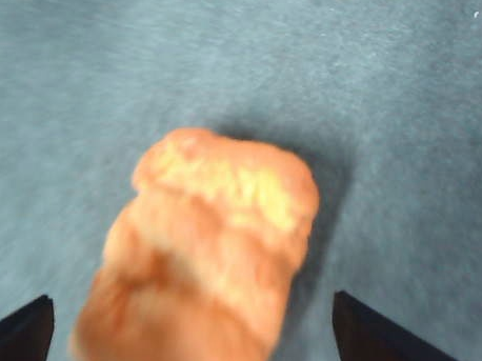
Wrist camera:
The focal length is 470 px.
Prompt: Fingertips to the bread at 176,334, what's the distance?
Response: 0.8 centimeters

